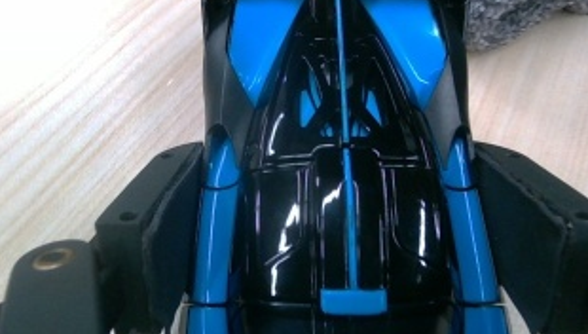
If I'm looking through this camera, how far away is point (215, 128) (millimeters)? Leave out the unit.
89
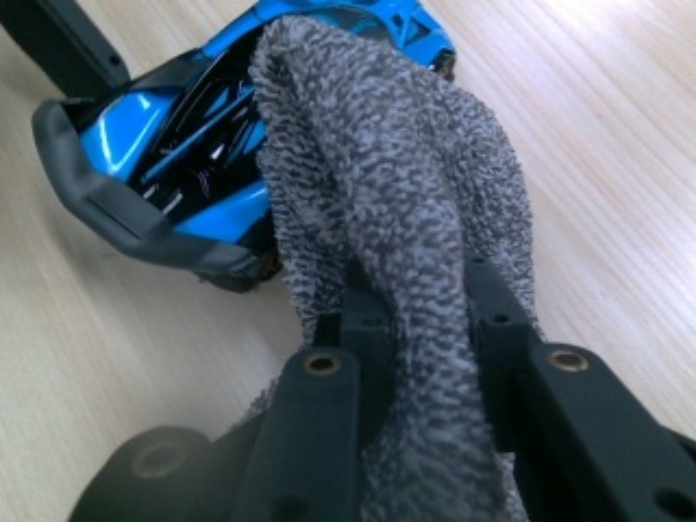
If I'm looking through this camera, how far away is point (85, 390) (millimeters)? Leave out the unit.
129
